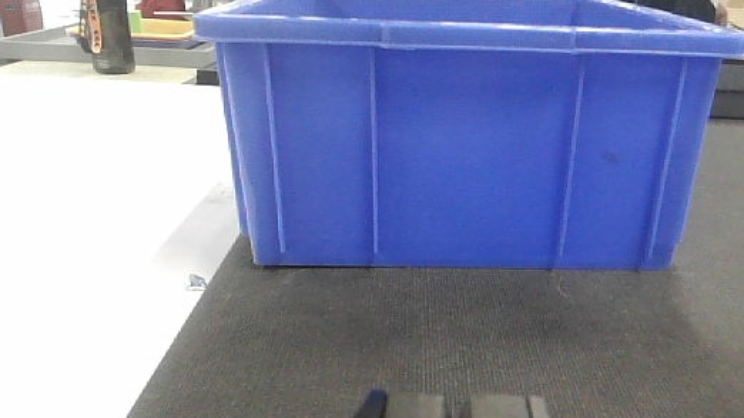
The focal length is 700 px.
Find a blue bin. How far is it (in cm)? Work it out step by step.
Position in the image: (414, 126)
Edge pixels: (227, 124), (705, 129)
Size in pixels = √((705 − 227)² + (129 − 124)²) = 478 px
Physical size ≈ 31.7 cm
Depth = focal length × physical size ÷ size in pixels = 700 × 31.7 ÷ 478 = 46.4 cm
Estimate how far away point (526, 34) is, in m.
0.427
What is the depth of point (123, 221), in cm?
60.9
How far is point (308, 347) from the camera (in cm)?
40.7
